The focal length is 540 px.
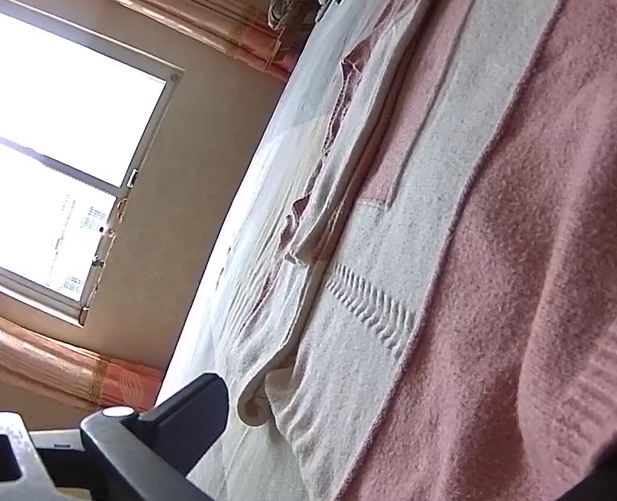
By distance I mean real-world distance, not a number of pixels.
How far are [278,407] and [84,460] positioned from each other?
0.258 meters

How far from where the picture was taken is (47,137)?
2573 mm

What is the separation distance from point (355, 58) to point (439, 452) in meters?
0.462

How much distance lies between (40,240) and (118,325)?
2.086 ft

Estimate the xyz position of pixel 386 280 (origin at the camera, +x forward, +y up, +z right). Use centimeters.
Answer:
(27.3, -1.5, 4.0)

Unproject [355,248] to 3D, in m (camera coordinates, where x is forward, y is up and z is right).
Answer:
(0.337, 0.001, 0.029)

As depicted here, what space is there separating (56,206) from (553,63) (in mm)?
2849

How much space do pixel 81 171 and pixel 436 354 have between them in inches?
108.90

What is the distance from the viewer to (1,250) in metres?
2.619

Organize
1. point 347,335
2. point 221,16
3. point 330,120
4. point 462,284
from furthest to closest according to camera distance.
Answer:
point 221,16
point 330,120
point 347,335
point 462,284

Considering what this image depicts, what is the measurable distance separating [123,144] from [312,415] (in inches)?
103.37

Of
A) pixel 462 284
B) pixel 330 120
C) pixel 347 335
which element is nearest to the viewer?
pixel 462 284

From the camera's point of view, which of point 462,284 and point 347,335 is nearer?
point 462,284

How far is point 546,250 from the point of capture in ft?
0.532

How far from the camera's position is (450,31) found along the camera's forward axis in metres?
0.322

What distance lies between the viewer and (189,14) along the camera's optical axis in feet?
7.735

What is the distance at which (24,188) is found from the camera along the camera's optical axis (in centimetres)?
259.5

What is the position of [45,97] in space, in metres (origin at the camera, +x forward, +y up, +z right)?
(2.535, 0.794, -1.419)

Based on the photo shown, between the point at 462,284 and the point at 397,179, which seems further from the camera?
the point at 397,179

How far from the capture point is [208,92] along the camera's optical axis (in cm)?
258.0

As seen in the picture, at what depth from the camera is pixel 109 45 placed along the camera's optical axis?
8.190 ft

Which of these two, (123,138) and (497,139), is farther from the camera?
(123,138)

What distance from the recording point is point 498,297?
0.174 m
